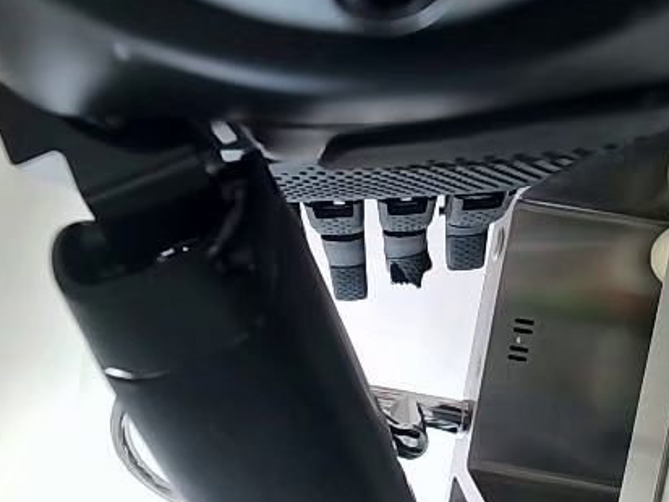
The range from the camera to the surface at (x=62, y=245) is 6 cm.
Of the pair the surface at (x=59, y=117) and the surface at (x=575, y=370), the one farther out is the surface at (x=575, y=370).
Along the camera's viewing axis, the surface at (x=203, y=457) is 6 cm out.
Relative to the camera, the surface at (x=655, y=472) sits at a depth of 18 cm.
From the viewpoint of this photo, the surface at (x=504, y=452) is 46 cm away.
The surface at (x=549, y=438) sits 45 cm from the camera.
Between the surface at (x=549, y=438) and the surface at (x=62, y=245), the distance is 49 cm.
